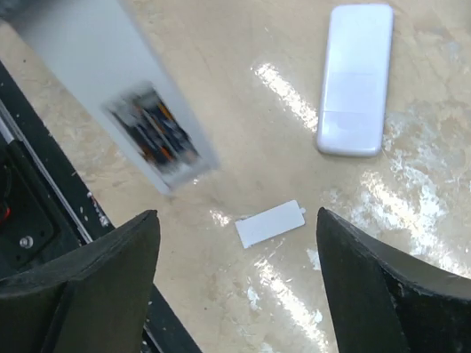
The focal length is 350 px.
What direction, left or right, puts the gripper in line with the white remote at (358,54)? That's right.
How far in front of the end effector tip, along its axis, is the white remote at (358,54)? That'd be 7.4 inches.
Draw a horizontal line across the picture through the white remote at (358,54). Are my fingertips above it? No.
